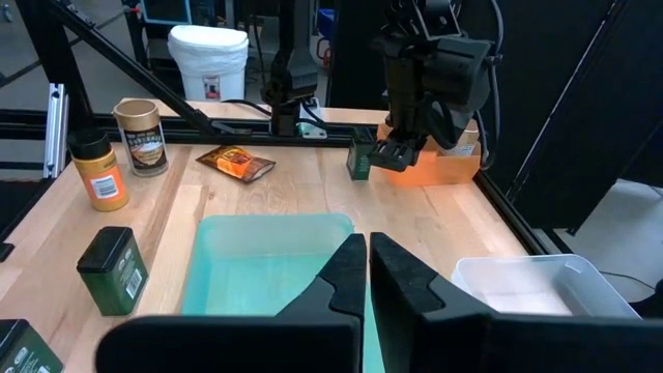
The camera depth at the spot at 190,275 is 34.1 centimeters.
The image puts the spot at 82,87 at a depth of 55.7 centimeters.
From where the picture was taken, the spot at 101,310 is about 35.1 centimeters away.
